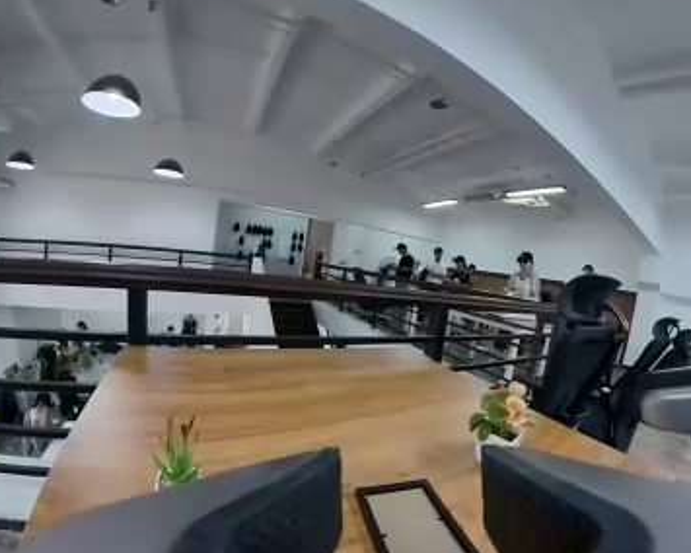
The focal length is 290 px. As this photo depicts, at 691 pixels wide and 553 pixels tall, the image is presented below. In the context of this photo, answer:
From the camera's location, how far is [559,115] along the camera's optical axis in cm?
156.0

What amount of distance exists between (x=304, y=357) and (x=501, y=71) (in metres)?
1.734

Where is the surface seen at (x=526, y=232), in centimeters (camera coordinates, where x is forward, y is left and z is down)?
(481.8, -333.1, -89.9)

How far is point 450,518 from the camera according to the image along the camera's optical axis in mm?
284

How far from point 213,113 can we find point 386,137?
9.577 ft

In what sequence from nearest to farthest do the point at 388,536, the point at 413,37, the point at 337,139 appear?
the point at 388,536, the point at 413,37, the point at 337,139

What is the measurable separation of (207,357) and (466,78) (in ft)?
5.465

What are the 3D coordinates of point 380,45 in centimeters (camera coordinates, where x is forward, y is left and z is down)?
(121.7, -11.5, -109.3)

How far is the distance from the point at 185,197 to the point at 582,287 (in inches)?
237.51

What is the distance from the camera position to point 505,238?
5.137 meters

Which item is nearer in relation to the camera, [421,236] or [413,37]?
[413,37]

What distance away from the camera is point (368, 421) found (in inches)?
21.68

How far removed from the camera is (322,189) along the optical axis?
5883 mm

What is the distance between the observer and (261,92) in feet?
13.180

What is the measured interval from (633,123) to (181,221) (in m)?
6.908

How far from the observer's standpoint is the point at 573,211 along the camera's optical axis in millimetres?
4124

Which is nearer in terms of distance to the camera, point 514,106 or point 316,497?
point 316,497

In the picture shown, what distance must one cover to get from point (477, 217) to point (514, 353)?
3738 millimetres

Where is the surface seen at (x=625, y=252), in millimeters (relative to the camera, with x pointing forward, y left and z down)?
(3352, -4351, -515)

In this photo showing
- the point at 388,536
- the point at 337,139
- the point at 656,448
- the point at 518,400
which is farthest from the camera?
the point at 337,139

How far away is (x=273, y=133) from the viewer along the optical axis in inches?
210.17

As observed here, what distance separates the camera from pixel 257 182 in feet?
17.981

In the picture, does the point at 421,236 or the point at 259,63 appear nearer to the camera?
the point at 259,63
